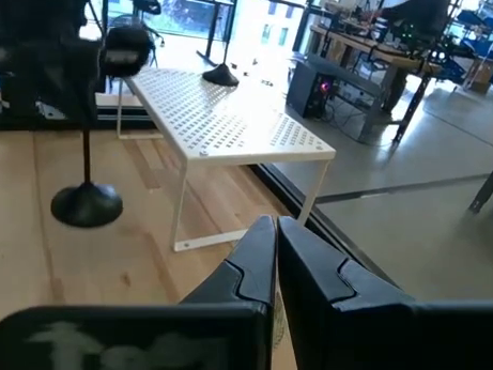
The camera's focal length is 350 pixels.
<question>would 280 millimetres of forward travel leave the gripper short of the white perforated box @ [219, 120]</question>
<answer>yes</answer>
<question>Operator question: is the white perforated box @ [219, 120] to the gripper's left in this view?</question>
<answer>yes</answer>
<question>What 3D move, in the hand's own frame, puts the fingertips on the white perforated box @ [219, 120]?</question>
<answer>51 millimetres left, 40 millimetres down, 373 millimetres forward</answer>
